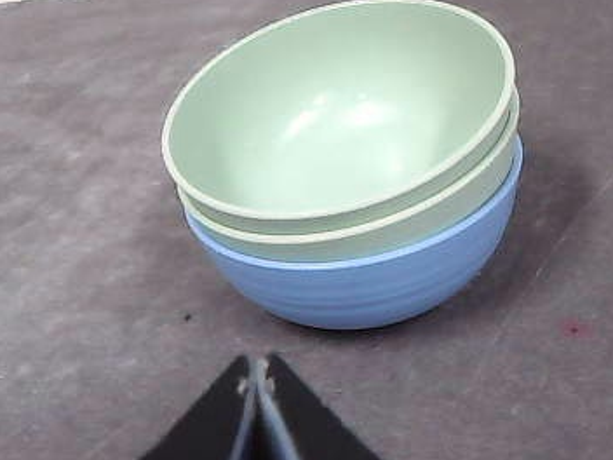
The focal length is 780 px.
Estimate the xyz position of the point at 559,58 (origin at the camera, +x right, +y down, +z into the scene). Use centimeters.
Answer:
(15.0, -10.2, 47.7)

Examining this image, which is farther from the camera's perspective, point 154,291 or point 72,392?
point 154,291

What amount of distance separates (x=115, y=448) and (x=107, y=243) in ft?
0.48

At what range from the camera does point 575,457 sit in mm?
254

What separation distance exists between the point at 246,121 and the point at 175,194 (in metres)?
0.09

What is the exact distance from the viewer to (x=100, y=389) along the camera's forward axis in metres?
0.32

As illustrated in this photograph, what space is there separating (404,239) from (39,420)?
0.545 feet

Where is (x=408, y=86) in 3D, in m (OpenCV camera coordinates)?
(0.044, -0.063, 0.345)

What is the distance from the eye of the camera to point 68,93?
0.60m

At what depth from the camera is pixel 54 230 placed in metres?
0.43

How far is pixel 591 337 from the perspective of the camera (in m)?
0.29

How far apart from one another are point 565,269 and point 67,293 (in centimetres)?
23.0

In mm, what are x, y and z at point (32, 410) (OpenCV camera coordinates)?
(-113, 74, 319)

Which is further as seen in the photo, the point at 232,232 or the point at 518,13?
the point at 518,13

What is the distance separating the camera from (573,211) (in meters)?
0.35

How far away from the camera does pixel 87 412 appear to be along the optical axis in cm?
31.2

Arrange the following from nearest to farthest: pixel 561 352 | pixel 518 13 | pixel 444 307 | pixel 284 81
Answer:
pixel 561 352 → pixel 444 307 → pixel 284 81 → pixel 518 13

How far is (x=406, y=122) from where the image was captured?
1.148ft

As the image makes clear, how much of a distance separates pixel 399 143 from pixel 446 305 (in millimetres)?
78

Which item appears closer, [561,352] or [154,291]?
[561,352]

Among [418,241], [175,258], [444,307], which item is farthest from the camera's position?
[175,258]

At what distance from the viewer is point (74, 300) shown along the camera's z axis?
377 mm

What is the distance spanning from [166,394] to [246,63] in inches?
5.74
